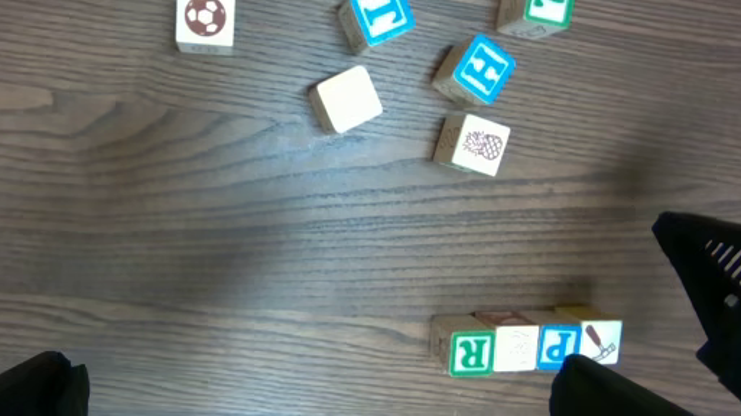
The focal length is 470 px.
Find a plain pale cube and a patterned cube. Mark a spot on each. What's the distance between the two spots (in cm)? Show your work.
Plain pale cube: pixel (344, 96), depth: about 26.4 cm
Patterned cube: pixel (376, 13), depth: about 26.1 cm
Offset across the image: about 4.9 cm
Depth offset = 26.4 - 26.1 = 0.3 cm
Distance = sqrt(offset across the image^2 + depth offset^2) = sqrt(4.9^2 + 0.3^2) = 4.9 cm
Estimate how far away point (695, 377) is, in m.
0.36
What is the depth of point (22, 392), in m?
0.08
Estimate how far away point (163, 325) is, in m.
0.30
